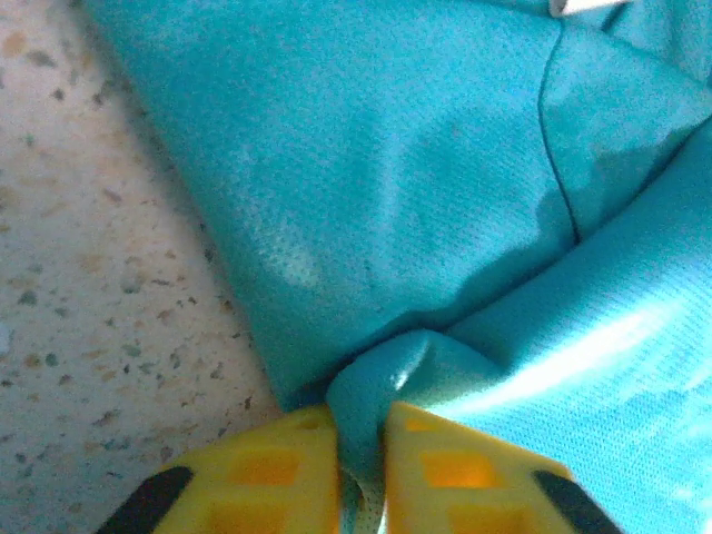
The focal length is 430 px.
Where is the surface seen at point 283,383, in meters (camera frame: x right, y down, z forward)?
(-0.014, 0.023, 0.085)

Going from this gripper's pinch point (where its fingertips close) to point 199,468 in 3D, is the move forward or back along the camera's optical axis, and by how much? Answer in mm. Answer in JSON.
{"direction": "back", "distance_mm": 30}

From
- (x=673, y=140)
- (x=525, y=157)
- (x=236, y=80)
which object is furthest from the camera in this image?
(x=673, y=140)

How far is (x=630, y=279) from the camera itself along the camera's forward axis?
0.10 metres

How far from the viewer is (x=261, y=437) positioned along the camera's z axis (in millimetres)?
73

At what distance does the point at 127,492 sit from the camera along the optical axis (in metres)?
0.08

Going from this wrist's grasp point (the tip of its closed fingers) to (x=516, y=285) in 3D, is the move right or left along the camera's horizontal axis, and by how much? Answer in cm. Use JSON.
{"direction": "right", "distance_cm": 3.6}

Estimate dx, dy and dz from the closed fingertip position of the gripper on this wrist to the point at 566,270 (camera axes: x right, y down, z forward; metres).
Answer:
(0.048, -0.033, 0.007)

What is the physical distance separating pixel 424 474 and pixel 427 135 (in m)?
0.06

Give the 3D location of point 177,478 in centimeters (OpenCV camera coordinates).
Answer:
(-2.5, 3.0, 6.1)

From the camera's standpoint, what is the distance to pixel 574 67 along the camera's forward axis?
0.343 ft

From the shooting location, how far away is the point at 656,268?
0.330 ft

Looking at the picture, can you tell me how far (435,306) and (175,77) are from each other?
0.06 m

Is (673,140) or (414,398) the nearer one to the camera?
(414,398)

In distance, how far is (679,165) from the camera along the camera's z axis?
0.405ft

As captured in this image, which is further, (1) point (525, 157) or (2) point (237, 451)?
(1) point (525, 157)

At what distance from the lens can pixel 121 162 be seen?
6.8 cm

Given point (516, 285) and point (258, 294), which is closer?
point (258, 294)

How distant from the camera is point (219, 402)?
8.4 centimetres

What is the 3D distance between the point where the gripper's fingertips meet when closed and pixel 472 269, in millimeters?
41

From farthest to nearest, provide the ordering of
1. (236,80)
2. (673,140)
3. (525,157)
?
(673,140), (525,157), (236,80)

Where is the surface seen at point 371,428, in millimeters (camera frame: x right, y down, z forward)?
(3, 29, 78)

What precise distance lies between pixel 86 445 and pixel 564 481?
7.6 cm

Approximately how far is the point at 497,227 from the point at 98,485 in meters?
0.09

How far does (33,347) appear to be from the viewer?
2.60 inches

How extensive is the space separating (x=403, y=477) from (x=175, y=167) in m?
0.06

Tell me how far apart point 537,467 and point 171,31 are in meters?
0.08
